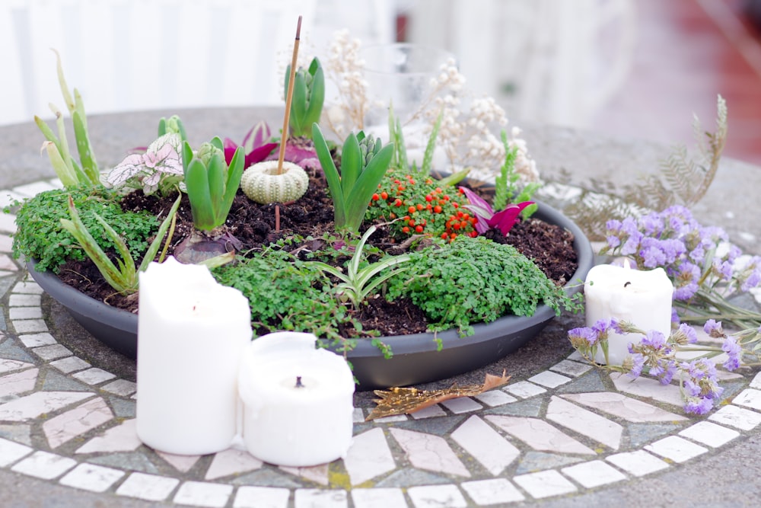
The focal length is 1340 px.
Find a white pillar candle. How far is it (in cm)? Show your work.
Location: (188, 358)
Endpoints: (188, 265), (188, 454)
Size in the image = 454 − 265 = 189 px
True size ≈ 10.8 cm
Distance = focal length × true size / size in the image = 1340 × 10.8 / 189 = 76.6 cm
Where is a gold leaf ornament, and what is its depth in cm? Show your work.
Location: (428, 397)
Endpoints: (365, 418), (508, 380)
Size in the image = √((508 − 365)² + (418 − 380)²) = 148 px
True size ≈ 9.2 cm
Distance = focal length × true size / size in the image = 1340 × 9.2 / 148 = 83.3 cm
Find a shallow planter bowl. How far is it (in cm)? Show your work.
Location: (366, 356)
Endpoints: (35, 279), (541, 329)
Size in the image = √((541 − 35)² + (329 − 279)²) = 508 px
True size ≈ 32.2 cm
Distance = focal length × true size / size in the image = 1340 × 32.2 / 508 = 84.9 cm
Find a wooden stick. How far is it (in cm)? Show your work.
Location: (289, 98)
Endpoints: (278, 173), (300, 16)
Size in the image = √((300 − 278)² + (173 − 16)²) = 159 px
True size ≈ 10.9 cm
Distance = focal length × true size / size in the image = 1340 × 10.9 / 159 = 91.9 cm
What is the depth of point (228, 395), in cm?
77.3
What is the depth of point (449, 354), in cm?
84.6
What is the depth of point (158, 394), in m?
0.767
